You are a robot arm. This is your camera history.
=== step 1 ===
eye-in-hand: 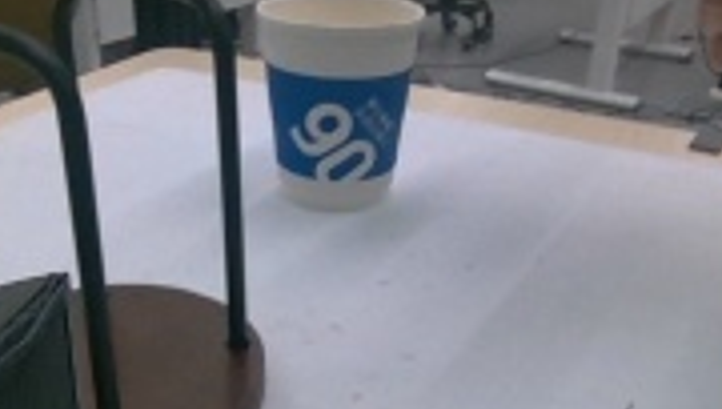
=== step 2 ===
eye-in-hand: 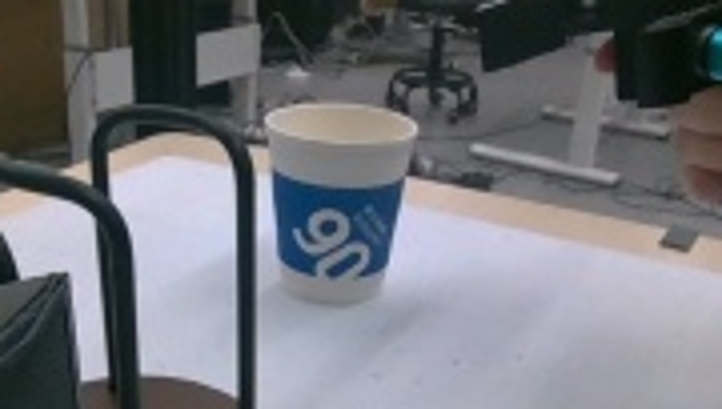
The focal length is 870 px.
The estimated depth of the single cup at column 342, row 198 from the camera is 43.7 cm.
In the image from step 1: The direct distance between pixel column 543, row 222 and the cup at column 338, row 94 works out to 12.0 cm.
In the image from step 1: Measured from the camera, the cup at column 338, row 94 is 40.4 cm away.
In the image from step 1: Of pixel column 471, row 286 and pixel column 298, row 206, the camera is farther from pixel column 298, row 206.
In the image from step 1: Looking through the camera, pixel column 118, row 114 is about 56.2 cm away.
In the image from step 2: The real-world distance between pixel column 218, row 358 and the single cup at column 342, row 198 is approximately 10.1 cm.
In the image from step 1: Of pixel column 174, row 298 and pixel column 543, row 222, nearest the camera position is pixel column 174, row 298.
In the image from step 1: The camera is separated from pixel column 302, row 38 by 39.7 cm.
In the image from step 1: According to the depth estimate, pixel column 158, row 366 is 28.8 cm from the camera.
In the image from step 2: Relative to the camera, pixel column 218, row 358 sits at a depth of 40.2 cm.
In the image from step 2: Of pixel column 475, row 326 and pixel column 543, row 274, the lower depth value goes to pixel column 475, row 326.
